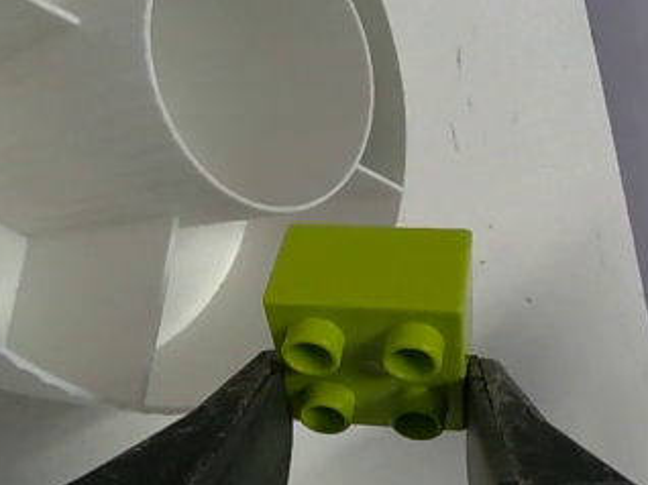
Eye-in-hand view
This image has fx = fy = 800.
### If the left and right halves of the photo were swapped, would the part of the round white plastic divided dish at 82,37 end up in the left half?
No

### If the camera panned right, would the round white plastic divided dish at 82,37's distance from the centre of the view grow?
Yes

